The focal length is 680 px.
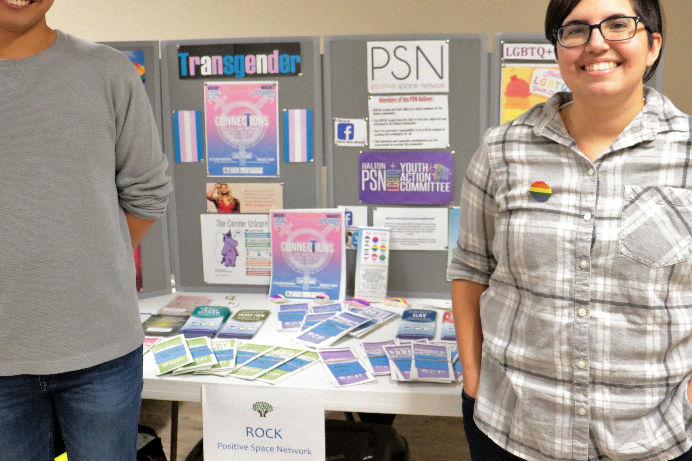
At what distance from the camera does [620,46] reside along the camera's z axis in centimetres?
107

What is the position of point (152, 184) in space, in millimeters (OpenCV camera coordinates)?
(-378, -91, 1311)

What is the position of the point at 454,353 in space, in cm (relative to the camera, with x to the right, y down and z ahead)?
(28, 31, 173)

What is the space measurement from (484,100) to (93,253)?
4.31ft

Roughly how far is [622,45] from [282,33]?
2.38m

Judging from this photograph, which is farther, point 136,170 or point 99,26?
point 99,26

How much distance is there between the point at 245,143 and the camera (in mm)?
2152

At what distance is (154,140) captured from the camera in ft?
4.30

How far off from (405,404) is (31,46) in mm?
1096

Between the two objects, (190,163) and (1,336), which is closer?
(1,336)

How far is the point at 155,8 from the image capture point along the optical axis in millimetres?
3247

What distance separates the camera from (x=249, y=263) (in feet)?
7.26

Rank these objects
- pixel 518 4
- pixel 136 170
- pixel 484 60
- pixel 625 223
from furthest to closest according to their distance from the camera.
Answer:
pixel 518 4, pixel 484 60, pixel 136 170, pixel 625 223

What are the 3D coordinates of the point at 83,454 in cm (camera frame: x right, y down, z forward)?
(-49, 42, 128)

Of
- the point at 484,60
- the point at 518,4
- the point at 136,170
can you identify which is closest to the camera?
the point at 136,170

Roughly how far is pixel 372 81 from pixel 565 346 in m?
1.20

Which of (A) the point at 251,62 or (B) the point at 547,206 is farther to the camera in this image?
(A) the point at 251,62

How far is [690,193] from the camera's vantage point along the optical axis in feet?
3.53

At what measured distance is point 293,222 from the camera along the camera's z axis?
214 centimetres

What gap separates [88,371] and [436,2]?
2.46m

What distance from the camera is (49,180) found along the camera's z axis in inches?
45.7

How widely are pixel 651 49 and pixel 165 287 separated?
1661 millimetres

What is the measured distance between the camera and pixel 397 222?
215 cm
